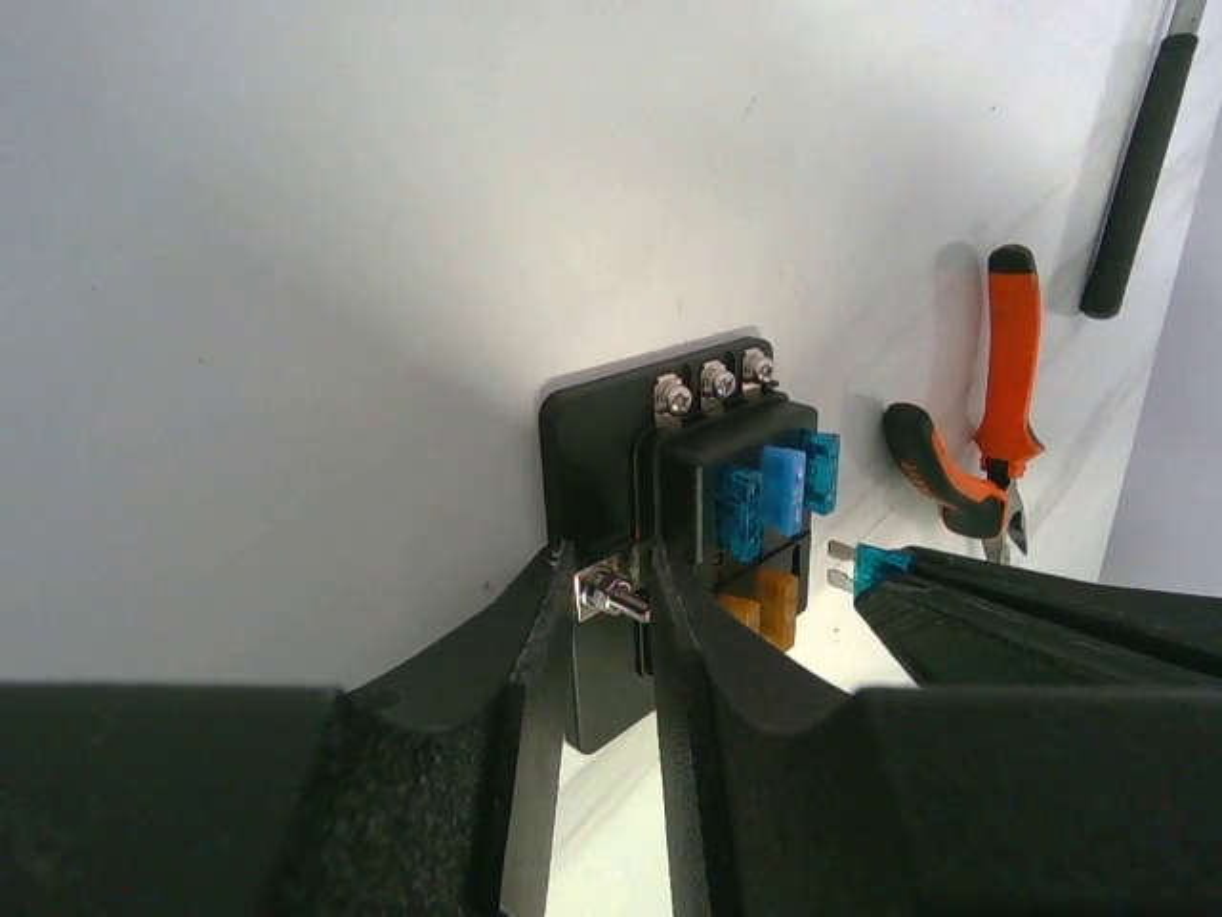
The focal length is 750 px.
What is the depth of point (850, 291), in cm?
21.4
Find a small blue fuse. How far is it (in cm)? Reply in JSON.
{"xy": [783, 467], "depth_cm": 15.9}
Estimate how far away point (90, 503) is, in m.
0.095
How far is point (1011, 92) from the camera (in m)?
0.259
